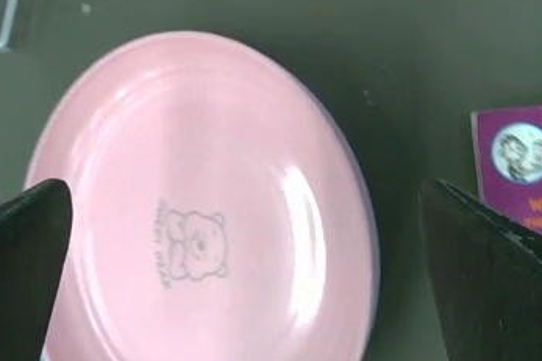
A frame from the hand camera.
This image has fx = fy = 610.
Should you shift left or right to be lined up with the round pink plastic plate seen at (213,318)?
Answer: left
In the direction the gripper is pointing, how far off is the round pink plastic plate? (in meters)
Answer: 0.034 m
